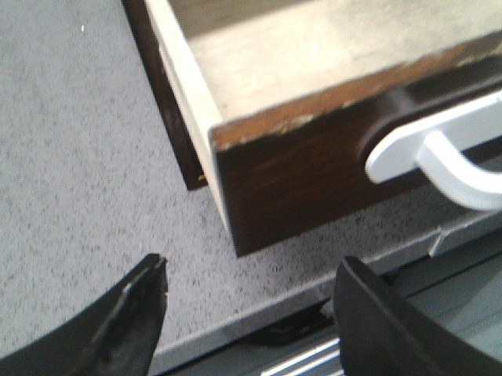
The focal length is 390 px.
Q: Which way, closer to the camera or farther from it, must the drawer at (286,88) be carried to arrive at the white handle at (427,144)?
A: closer
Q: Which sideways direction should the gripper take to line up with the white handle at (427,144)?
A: right
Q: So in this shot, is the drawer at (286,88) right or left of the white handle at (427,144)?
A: left
